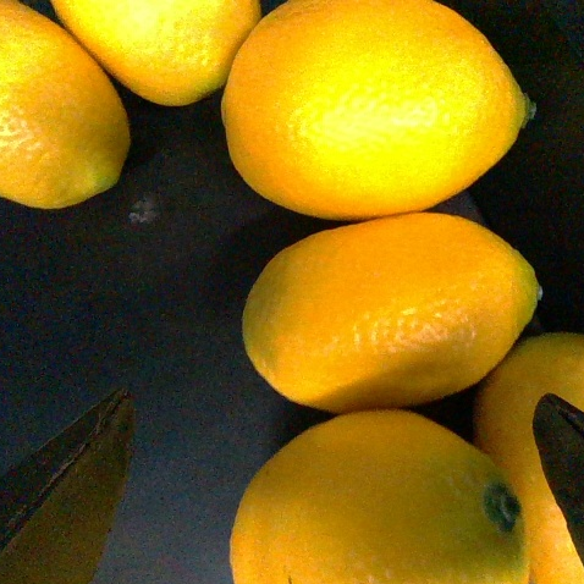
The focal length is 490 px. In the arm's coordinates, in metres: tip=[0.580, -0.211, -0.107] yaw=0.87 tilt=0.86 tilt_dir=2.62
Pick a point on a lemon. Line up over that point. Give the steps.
Lemon: pixel (372, 508)
Going straight down, the gripper lands at: (341, 415)
Error right in the picture ≈ 0.008 m
Error up in the picture ≈ -0.020 m
Picture right, in the arm's axes = (cos(yaw), sin(yaw)) = (cos(0.87), sin(0.87)) = (0.645, 0.764)
Picture up, in the arm's axes = (-sin(yaw), cos(yaw)) = (-0.764, 0.645)
Move = error right · picture right + error up · picture up = 0.008 · (0.645, 0.764) + (-0.020) · (-0.764, 0.645) = (0.020, -0.007) m
New position = tip + move = (0.580, -0.211) + (0.020, -0.007) = (0.600, -0.218) m
Distance to move = √(0.020² + (-0.007)²) = 0.021 m
Lined up before the move (within 0.02 m)? 0.021 ≥ 0.02, so no
